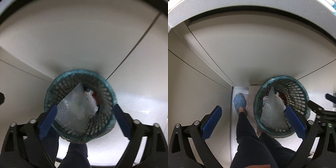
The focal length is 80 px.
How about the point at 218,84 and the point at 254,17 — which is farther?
the point at 218,84

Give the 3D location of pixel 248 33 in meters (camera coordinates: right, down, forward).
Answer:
(-0.007, -0.094, 0.127)

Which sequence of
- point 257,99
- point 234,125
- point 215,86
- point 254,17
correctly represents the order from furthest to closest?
point 234,125 > point 215,86 > point 257,99 > point 254,17

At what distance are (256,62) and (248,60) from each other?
24 mm

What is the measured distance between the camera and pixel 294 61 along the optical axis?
0.212 m

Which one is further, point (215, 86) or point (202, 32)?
point (215, 86)

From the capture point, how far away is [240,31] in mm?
122

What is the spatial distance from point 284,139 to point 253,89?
754 mm

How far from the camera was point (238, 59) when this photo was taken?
23.2cm

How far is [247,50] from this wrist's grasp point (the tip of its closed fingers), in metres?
0.131

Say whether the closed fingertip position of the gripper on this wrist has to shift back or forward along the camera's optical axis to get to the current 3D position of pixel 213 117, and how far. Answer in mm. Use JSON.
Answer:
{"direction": "back", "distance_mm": 51}

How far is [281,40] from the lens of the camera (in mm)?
136

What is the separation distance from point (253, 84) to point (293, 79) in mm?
292

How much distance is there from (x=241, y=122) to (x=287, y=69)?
479 millimetres

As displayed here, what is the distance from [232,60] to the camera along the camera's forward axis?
0.243m

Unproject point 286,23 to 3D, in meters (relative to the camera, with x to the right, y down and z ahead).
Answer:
(0.055, -0.097, 0.092)

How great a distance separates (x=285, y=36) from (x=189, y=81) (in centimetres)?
25.8

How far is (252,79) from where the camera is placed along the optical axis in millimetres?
460

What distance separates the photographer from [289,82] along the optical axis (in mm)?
371

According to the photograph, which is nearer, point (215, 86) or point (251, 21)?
point (251, 21)

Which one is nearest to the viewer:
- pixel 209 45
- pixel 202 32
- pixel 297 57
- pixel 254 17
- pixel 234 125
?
pixel 254 17

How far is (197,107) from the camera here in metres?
0.211

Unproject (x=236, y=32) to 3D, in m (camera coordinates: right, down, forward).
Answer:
(-0.029, -0.096, 0.125)

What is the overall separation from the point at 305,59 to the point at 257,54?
0.459 ft

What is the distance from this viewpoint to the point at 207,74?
277 mm

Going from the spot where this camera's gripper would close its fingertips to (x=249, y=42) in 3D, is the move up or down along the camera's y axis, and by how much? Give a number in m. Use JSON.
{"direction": "up", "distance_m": 0.125}

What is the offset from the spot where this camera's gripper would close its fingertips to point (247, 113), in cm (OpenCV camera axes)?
(-4.8, 24.0, 57.5)
